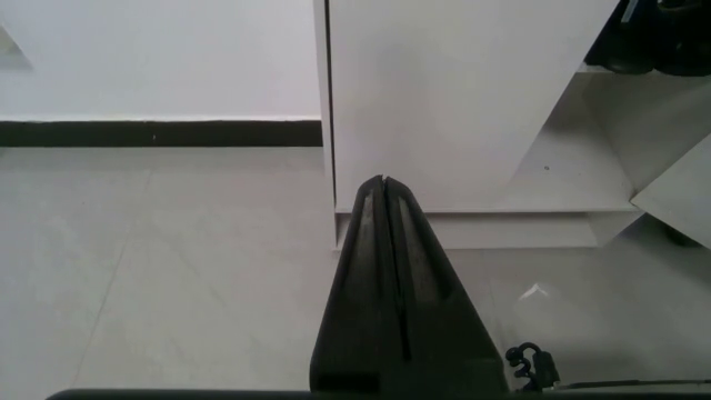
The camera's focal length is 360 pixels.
Query: camera to the surface at x=333, y=108 distance pls
Result: About 35.6 cm from the camera.
Query: In this picture, how far from the camera is the surface at x=598, y=112?
Result: 59.2 cm, roughly.
Query: Work out how far the surface at x=521, y=101 is from the surface at x=441, y=23.
Result: About 12.5 cm.
Query: Tell me how far into the scene the surface at x=34, y=165 sits, measured from the camera.
Result: It's 69.5 cm away.
Query: Is the surface at x=441, y=23 at less than 60 cm from the camera? (yes/no)
Result: Yes
Query: How far does the camera sit from the surface at x=256, y=252?
Result: The surface at x=256, y=252 sits about 60.8 cm away.
Query: How far back from the lens is the surface at x=157, y=370?
Result: 50.6 cm or so.
Query: Tell me how far into the scene the surface at x=521, y=101 sits, measured from the camera.
Result: Maybe 35.8 cm.
